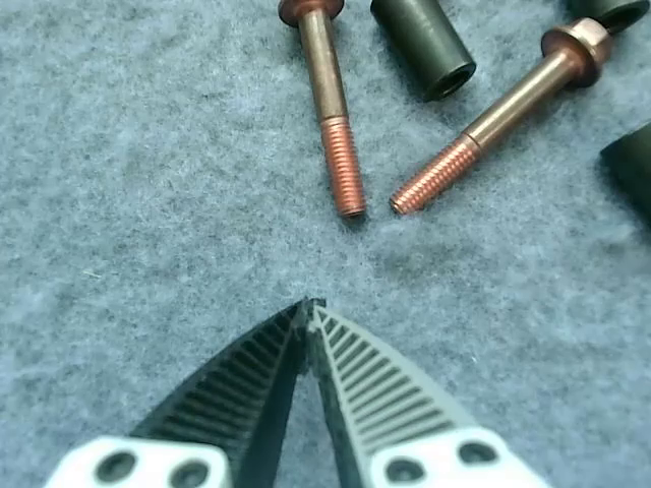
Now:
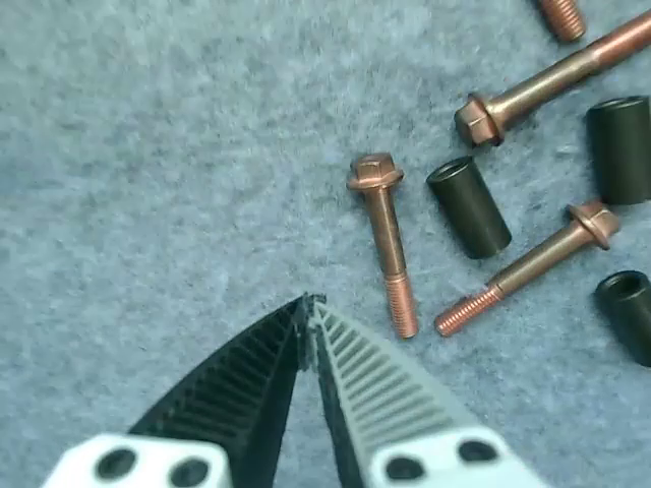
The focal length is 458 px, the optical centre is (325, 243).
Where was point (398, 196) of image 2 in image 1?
[343, 45]
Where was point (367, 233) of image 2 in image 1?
[304, 86]
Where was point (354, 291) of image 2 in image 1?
[286, 163]
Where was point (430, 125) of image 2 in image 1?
out of view
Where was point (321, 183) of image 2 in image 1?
[255, 31]
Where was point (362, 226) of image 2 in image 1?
[299, 79]
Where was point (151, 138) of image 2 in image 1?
out of view
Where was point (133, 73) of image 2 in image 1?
out of view
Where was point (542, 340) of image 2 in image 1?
[537, 231]
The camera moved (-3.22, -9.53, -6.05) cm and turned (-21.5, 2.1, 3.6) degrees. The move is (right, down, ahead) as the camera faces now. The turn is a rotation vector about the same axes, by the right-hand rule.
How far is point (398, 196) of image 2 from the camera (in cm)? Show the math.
Match in image 1: (343, 45)
Lens distortion: small
With the camera's turn undone = (343, 45) rotated by (21.5, -2.1, -3.6) degrees = (306, -213)
Shift in y = -213 - 196 = -409 px
Pixels from centre = -213 - 243 = -456 px
Depth = (focal length · move down - pixels from centre · move ahead) / shift = (458 · (-9.53) - (-456) · (-6.05)) / (-409) = (-4364.74 - 2758.8) / (-409) = -7123.54 / (-409) = 17.4 cm
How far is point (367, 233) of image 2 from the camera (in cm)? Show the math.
Match in image 1: (304, 86)
Lens distortion: small
With the camera's turn undone = (304, 86) rotated by (21.5, -2.1, -3.6) degrees = (261, -145)
Shift in y = -145 - 233 = -378 px
Pixels from centre = -145 - 243 = -388 px
Depth = (focal length · move down - pixels from centre · move ahead) / shift = (458 · (-9.53) - (-388) · (-6.05)) / (-378) = (-4364.74 - 2347.4) / (-378) = -6712.14 / (-378) = 17.8 cm
